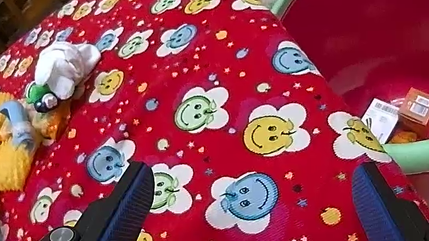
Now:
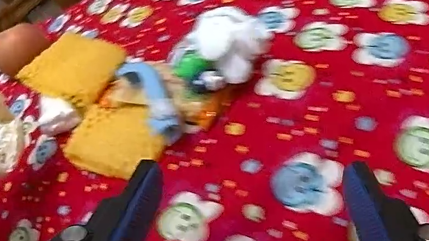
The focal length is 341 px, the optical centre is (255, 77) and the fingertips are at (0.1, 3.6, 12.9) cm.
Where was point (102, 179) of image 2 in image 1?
[2, 194]
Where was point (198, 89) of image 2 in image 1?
[41, 110]
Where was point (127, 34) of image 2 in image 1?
[17, 83]
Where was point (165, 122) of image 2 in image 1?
[20, 138]
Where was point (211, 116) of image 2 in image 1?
[55, 127]
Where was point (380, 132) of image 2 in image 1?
[161, 108]
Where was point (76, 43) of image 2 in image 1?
out of view
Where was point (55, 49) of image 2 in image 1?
out of view
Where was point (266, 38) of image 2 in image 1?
[97, 58]
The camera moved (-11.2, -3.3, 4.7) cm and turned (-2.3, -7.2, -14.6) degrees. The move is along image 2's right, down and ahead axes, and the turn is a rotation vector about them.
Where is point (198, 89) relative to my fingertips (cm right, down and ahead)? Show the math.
Same point in image 1: (41, 110)
Lens distortion: too large to triangulate
Depth by eye: about 21.6 cm
Right of the camera = (x - centre x) * depth / focal length = (198 - 255) * 21.6 / 341 = -3.6 cm
Down from the camera = (y - centre y) * depth / focal length = (89 - 77) * 21.6 / 341 = 0.8 cm
Offset = (right, down, depth) - fingertips = (-3.6, 0.8, 21.6) - (0.1, 3.6, 12.9) = (-3.7, -2.8, 8.7) cm
If I closed now, would that point be between the fingertips? no
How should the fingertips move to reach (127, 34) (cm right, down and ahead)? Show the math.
Same point in image 1: (17, 83)
Lens distortion: too large to triangulate
Depth by eye: about 34.4 cm
Right of the camera: about -13.8 cm
Down from the camera: about -4.5 cm
Offset = (right, down, depth) - fingertips = (-13.8, -4.5, 34.4) - (0.1, 3.6, 12.9) = (-13.9, -8.1, 21.5) cm
If I closed now, would that point be between the fingertips? no
